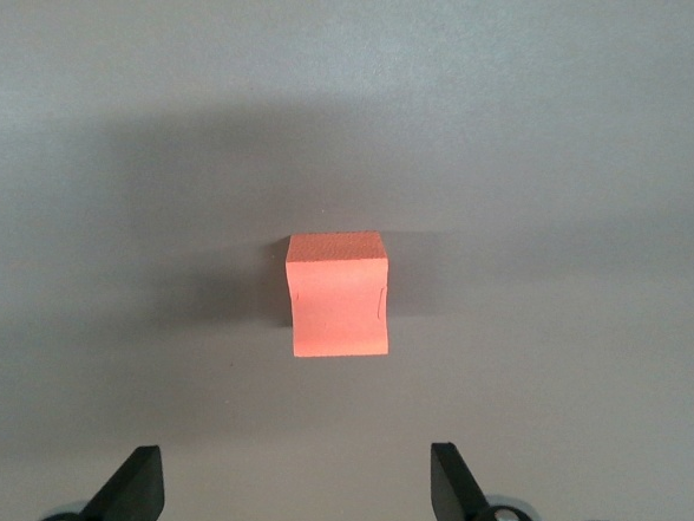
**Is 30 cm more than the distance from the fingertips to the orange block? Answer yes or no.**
Yes.

